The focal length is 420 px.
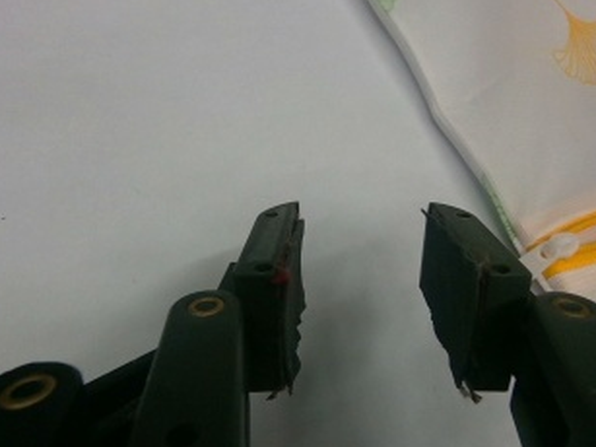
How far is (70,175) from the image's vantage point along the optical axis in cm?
14.9

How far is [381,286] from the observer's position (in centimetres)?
13.2

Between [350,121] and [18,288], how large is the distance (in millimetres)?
124

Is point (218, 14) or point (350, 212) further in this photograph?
point (218, 14)

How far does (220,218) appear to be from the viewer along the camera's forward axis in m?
0.142

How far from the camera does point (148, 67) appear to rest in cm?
17.5

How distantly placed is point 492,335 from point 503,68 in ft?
0.461

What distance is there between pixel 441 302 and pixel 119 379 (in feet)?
0.200

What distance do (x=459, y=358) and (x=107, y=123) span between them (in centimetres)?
14.5

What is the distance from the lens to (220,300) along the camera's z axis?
0.073 metres

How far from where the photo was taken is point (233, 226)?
14.1cm

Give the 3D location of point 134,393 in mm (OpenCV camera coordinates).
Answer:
(-26, 27, 68)

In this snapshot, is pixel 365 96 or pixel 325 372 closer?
pixel 325 372

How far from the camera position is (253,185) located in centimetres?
14.9

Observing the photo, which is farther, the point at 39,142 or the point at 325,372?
the point at 39,142

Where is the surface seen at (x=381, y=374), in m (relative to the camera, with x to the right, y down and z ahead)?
(0.024, 0.043, 0.119)

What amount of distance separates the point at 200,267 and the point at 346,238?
4.8cm

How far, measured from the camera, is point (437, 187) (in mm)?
151

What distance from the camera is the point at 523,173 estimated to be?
6.06 inches

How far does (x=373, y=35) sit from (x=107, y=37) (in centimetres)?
11.3

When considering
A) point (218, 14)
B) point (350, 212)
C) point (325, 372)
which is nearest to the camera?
point (325, 372)

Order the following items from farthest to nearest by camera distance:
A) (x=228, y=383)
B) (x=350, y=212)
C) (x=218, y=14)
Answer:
(x=218, y=14), (x=350, y=212), (x=228, y=383)

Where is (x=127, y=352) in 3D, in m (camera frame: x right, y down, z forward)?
(-0.048, 0.036, 0.121)
